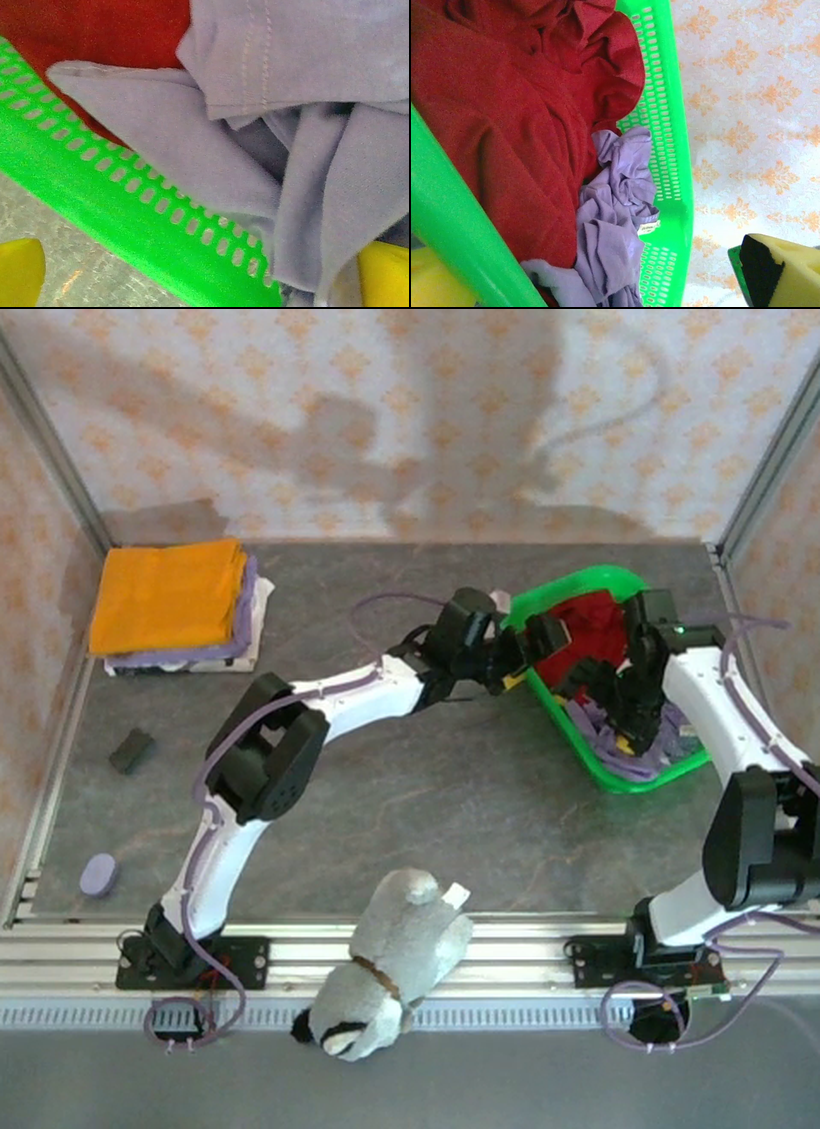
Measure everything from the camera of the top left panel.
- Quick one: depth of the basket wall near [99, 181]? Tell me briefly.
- 119 millimeters.
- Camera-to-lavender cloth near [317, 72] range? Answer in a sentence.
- That's 92 millimeters.
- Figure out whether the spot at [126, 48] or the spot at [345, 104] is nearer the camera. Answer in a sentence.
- The spot at [345, 104] is in front.
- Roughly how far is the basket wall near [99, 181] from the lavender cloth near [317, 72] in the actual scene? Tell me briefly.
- Around 87 millimeters.
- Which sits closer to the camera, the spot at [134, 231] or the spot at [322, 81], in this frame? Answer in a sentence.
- It's the spot at [322, 81].
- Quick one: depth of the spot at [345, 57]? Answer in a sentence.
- It's about 88 millimeters away.
